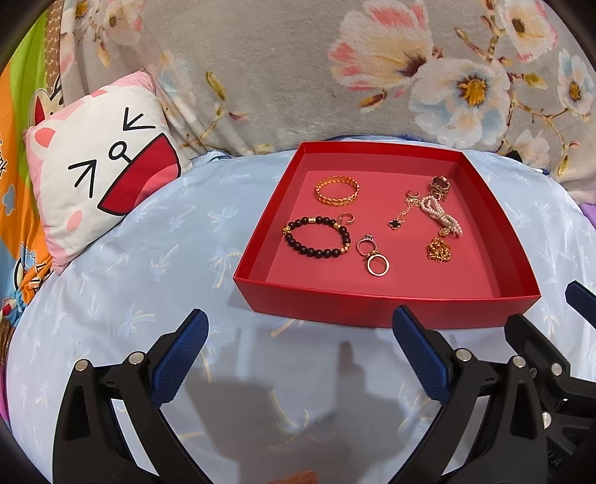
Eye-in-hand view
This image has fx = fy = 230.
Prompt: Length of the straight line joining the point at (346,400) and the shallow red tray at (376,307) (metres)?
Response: Best guess: 0.066 metres.

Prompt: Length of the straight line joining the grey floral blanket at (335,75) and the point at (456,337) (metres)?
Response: Approximately 0.400 metres.

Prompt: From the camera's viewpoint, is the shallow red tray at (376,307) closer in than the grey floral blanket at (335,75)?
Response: Yes

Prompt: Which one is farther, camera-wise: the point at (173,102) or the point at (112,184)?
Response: The point at (173,102) is deeper.

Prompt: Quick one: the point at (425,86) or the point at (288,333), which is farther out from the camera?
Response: The point at (425,86) lies farther out.

